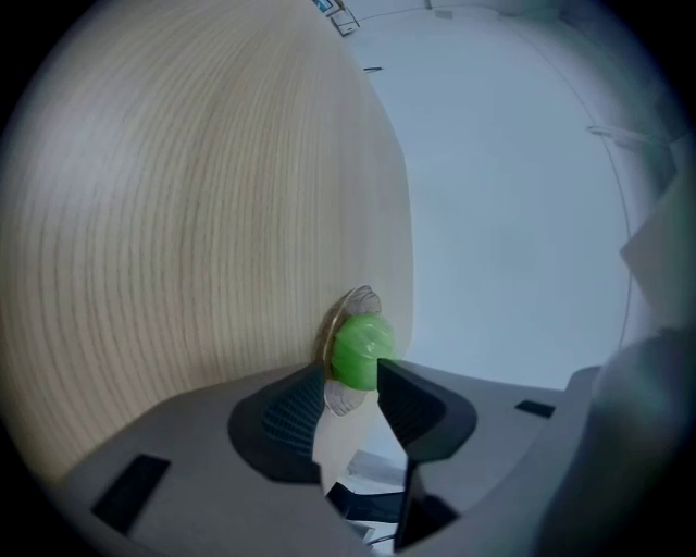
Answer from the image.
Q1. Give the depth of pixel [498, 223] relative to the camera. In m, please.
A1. That's 0.555 meters.

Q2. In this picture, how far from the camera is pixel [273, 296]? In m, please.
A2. It's roughly 0.107 meters from the lens.

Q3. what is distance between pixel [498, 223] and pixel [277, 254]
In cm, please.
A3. Somewhere around 86.9 centimeters.

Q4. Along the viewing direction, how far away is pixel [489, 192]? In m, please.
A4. Approximately 0.554 meters.

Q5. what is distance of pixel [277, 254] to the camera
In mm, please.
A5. The camera is 110 millimeters from pixel [277, 254].

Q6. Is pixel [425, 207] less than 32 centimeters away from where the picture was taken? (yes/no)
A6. No

